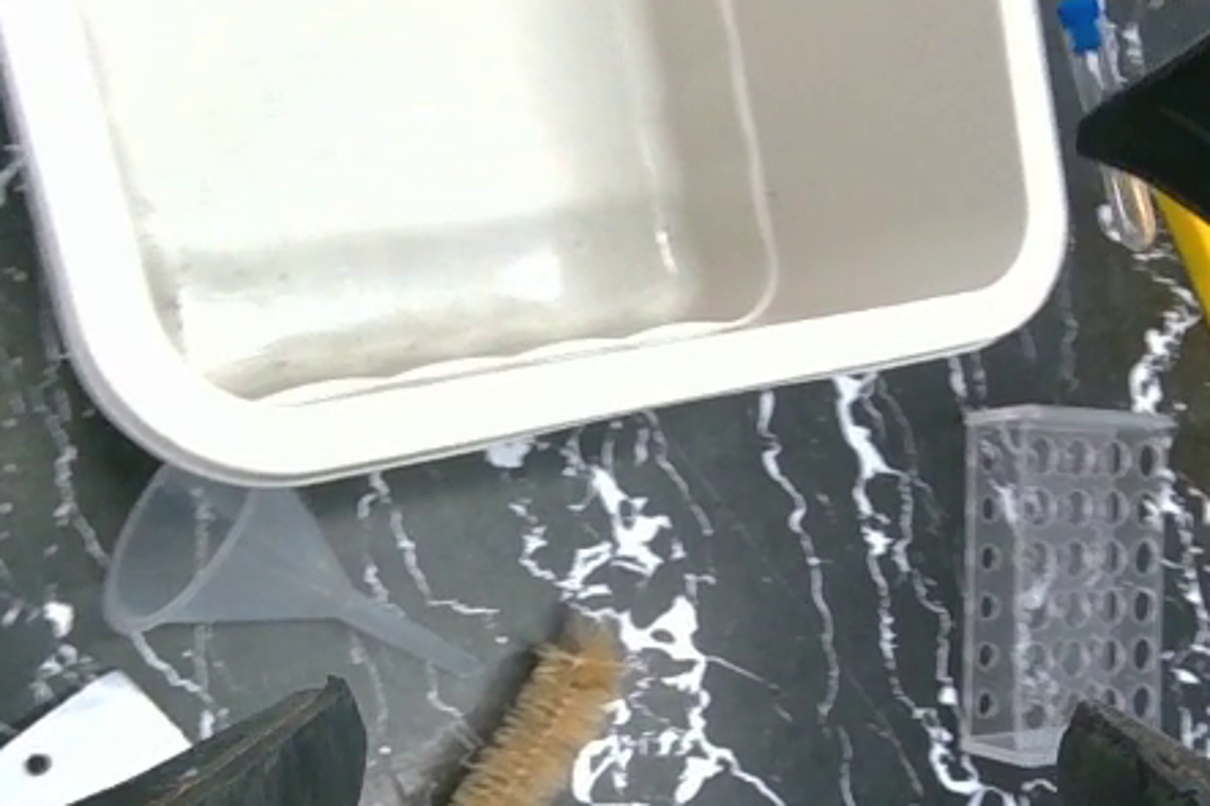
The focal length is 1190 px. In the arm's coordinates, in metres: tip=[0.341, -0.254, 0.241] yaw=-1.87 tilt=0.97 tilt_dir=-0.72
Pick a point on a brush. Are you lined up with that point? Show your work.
Brush: pixel (520, 769)
Spot straight below the gripper: (333, 619)
Gap right in the picture ≈ 0.053 m
Gap up in the picture ≈ -0.046 m
Picture right, in the arm's axes = (cos(yaw), sin(yaw)) = (cos(-1.87), sin(-1.87)) = (-0.295, -0.956)
Picture up, in the arm's axes = (-sin(yaw), cos(yaw)) = (0.956, -0.295)
Move = gap right * picture right + gap up * picture up = 0.053 * (-0.295, -0.956) + (-0.046) * (0.956, -0.295) = (-0.060, -0.037) m
New position = tip + move = (0.341, -0.254) + (-0.060, -0.037) = (0.281, -0.291) m
Length of the move = sqrt((-0.060)^2 + (-0.037)^2) = 0.070 m
Lined up (within 0.02 m)? 0.070 >= 0.02, so no
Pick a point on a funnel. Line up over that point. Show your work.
Funnel: pixel (225, 561)
Spot straight below the gripper: (333, 619)
Gap right in the picture ≈ -0.029 m
Gap up in the picture ≈ 0.016 m
Picture right, in the arm's axes = (cos(yaw), sin(yaw)) = (cos(-1.87), sin(-1.87)) = (-0.295, -0.956)
Picture up, in the arm's axes = (-sin(yaw), cos(yaw)) = (0.956, -0.295)
Move = gap right * picture right + gap up * picture up = -0.029 * (-0.295, -0.956) + 0.016 * (0.956, -0.295) = (0.024, 0.023) m
New position = tip + move = (0.341, -0.254) + (0.024, 0.023) = (0.365, -0.231) m
Length of the move = sqrt(0.024^2 + 0.023^2) = 0.033 m
Lined up already (within 0.02 m)? 0.033 >= 0.02, so no
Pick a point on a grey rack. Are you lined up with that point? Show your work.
Grey rack: pixel (1063, 572)
Spot straight below the gripper: (333, 619)
Gap right in the picture ≈ 0.292 m
Gap up in the picture ≈ 0.008 m
Picture right, in the arm's axes = (cos(yaw), sin(yaw)) = (cos(-1.87), sin(-1.87)) = (-0.295, -0.956)
Picture up, in the arm's axes = (-sin(yaw), cos(yaw)) = (0.956, -0.295)
Move = gap right * picture right + gap up * picture up = 0.292 * (-0.295, -0.956) + 0.008 * (0.956, -0.295) = (-0.078, -0.282) m
New position = tip + move = (0.341, -0.254) + (-0.078, -0.282) = (0.263, -0.536) m
Length of the move = sqrt((-0.078)^2 + (-0.282)^2) = 0.293 m
Lined up (within 0.02 m)? 0.293 >= 0.02, so no
